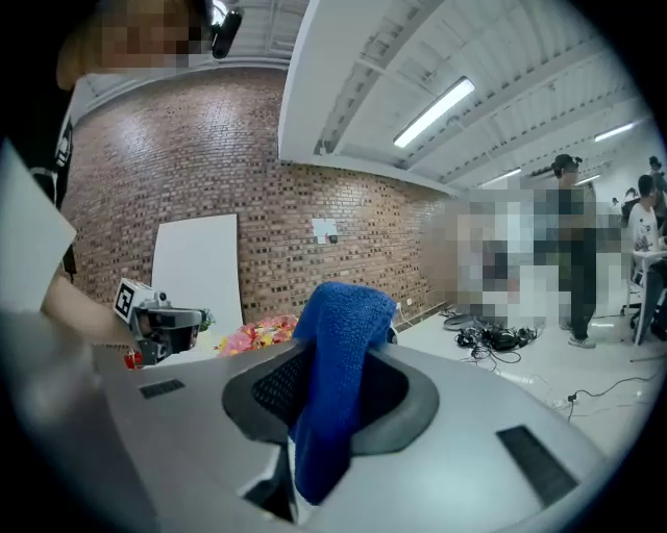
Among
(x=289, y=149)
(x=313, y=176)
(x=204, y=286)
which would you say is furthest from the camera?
(x=313, y=176)

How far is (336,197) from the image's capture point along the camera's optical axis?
1.988m

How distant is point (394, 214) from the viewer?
2.347 m

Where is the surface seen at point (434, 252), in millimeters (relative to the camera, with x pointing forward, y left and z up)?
(2625, -1828, 191)

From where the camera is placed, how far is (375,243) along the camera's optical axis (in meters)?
2.132

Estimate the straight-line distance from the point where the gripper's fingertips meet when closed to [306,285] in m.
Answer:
1.638

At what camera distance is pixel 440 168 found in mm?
2832

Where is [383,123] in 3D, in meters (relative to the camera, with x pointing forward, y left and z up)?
(1.723, -0.672, 1.949)

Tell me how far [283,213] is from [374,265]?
1.316 metres

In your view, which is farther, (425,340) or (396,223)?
(396,223)

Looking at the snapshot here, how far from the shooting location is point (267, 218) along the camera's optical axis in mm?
1625

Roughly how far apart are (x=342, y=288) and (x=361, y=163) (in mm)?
2679

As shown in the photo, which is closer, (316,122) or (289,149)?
(316,122)

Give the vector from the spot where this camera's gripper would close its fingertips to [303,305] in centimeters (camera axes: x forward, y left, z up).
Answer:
(155.6, 32.9, -41.2)

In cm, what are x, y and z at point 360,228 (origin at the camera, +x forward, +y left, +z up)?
(206.4, -33.8, 45.9)

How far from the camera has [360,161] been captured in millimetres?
2230

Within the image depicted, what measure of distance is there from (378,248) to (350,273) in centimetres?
57.5

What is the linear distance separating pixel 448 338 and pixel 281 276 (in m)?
2.058

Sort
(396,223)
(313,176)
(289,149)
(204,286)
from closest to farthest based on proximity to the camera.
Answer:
1. (204,286)
2. (289,149)
3. (313,176)
4. (396,223)

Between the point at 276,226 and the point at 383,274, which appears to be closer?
the point at 276,226

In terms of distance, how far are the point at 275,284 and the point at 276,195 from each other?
3.363ft

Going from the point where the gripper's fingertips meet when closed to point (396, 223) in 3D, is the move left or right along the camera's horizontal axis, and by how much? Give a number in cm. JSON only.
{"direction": "right", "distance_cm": 97.4}

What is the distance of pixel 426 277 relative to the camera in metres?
2.462

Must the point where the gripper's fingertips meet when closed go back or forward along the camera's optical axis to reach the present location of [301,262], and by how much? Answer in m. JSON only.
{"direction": "forward", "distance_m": 1.609}

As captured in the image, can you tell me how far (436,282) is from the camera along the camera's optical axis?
2551 mm

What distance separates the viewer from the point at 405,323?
2158 mm

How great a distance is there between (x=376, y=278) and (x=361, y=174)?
1.578m
